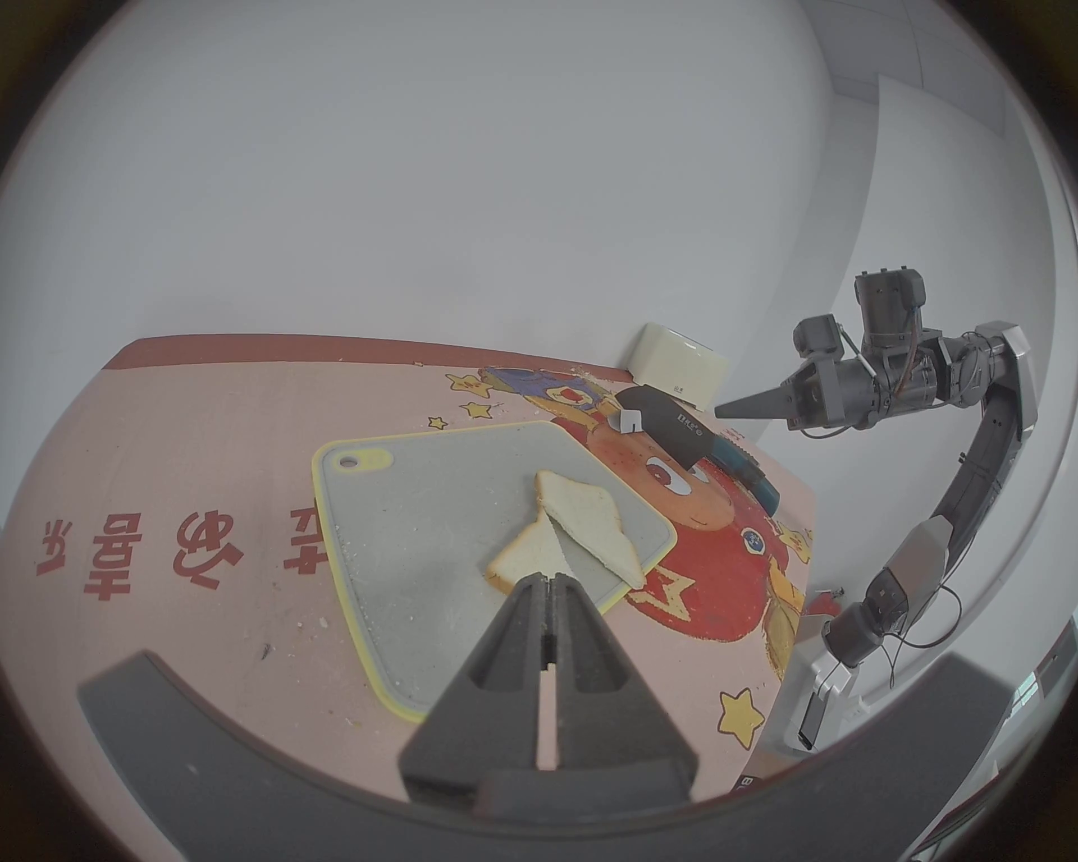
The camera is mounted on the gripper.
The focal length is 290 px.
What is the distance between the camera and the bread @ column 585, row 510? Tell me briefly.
Approximately 22 cm.
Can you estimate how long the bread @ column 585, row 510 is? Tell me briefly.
About 10 cm.
